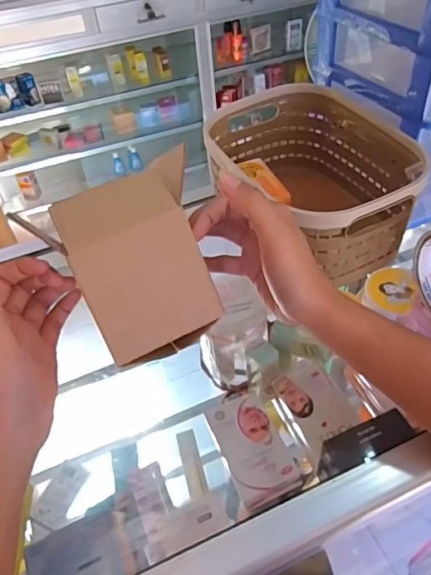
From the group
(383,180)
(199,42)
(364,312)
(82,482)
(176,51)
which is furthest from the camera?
(176,51)

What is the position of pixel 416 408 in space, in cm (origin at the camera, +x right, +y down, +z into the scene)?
(13.5, 8.1, 31.5)

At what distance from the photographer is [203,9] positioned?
1495 millimetres

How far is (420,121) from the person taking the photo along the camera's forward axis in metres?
0.41

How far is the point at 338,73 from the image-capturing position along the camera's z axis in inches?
19.16

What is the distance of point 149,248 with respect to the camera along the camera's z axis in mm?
304

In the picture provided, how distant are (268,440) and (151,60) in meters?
1.48

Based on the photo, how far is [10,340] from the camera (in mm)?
263

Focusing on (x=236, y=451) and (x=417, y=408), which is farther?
(x=236, y=451)

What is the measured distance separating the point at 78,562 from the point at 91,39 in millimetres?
1518

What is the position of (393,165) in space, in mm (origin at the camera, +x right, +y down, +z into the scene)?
(175, -120, 450)

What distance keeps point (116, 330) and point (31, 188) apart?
1.62 metres

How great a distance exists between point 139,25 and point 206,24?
229 millimetres

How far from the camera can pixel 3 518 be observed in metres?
0.26

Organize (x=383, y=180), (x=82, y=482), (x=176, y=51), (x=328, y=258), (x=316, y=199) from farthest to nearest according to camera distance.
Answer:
(x=176, y=51) > (x=82, y=482) > (x=316, y=199) > (x=383, y=180) > (x=328, y=258)

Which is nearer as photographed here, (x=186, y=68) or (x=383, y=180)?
(x=383, y=180)

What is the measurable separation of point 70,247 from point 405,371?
232 mm

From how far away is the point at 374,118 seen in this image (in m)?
0.45

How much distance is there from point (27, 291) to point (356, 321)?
0.739ft

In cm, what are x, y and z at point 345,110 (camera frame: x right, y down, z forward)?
(13.7, -18.5, 47.7)

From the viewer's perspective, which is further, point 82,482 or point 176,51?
point 176,51

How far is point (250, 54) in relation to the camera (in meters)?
1.77

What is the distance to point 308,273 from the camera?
298 millimetres
